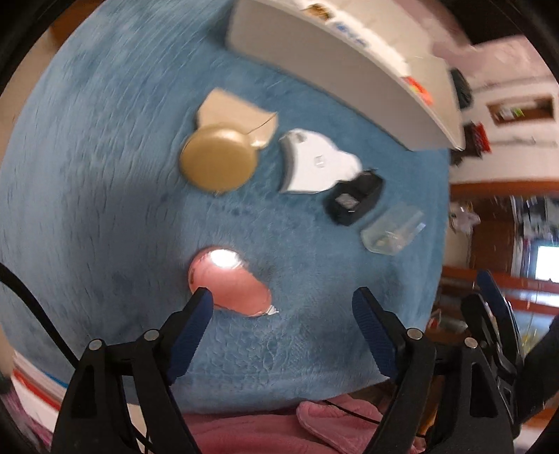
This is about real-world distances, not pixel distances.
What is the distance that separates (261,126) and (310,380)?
9.84 inches

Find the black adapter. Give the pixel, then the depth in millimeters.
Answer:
(354,202), 179 millimeters

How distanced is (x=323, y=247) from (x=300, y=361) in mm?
116

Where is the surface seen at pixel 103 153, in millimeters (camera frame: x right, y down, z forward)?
(-127, -54, 111)

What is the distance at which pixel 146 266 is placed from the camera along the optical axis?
0.128 meters

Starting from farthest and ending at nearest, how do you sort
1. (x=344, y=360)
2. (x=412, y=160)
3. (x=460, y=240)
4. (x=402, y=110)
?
(x=460, y=240)
(x=412, y=160)
(x=344, y=360)
(x=402, y=110)

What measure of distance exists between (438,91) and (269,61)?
0.706ft

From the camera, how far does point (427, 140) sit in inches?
7.73

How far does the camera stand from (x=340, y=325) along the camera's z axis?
0.203 metres

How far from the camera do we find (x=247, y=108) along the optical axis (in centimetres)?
14.3

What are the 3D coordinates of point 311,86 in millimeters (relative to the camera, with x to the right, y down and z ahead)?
(32, -142, 182)

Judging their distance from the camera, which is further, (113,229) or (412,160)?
(412,160)

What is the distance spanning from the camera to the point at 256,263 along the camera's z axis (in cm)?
16.3

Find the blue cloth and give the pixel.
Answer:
(86, 173)

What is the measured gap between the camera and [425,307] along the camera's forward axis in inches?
11.18

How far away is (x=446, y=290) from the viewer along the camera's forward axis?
1.174m

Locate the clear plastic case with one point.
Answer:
(392, 229)

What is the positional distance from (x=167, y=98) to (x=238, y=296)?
0.523 ft

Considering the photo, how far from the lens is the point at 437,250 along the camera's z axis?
29.2 centimetres

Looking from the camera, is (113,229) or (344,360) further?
(344,360)
